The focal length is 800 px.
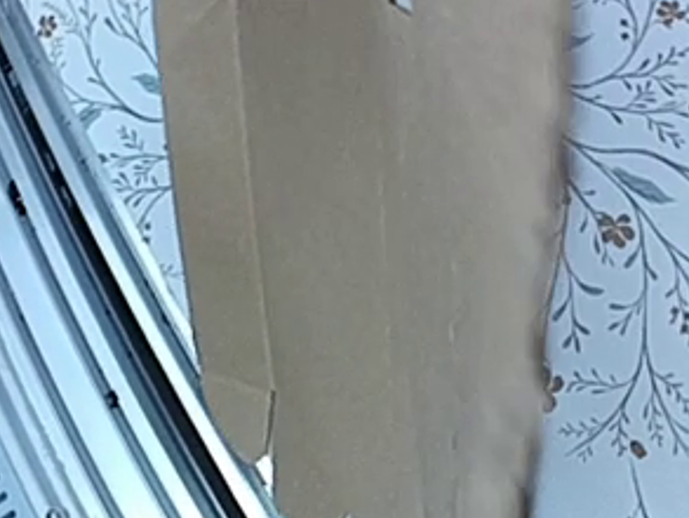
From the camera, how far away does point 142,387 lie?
1.250ft

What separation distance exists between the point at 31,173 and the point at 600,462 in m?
0.32

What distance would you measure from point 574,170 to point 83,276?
24.6cm

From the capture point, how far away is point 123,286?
39.3 cm

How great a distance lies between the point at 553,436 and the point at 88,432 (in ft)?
0.74

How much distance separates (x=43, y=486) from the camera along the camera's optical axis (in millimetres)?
387

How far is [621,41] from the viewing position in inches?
13.27

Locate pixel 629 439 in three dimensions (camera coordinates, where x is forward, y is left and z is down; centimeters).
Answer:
(31.5, -11.9, 7.5)

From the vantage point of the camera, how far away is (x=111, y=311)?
1.286ft

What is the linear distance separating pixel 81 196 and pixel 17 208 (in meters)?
0.04

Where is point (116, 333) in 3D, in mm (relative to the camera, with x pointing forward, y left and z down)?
(389, 114, 37)

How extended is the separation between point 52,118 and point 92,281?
97 millimetres

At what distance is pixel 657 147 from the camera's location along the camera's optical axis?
0.33 metres

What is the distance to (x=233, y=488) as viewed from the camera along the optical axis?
36.9 cm

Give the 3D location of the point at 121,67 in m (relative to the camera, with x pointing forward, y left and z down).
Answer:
(0.408, 0.119, -0.102)

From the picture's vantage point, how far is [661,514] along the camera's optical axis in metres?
0.31

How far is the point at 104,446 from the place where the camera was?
1.248 ft

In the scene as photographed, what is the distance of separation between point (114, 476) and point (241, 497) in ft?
0.22
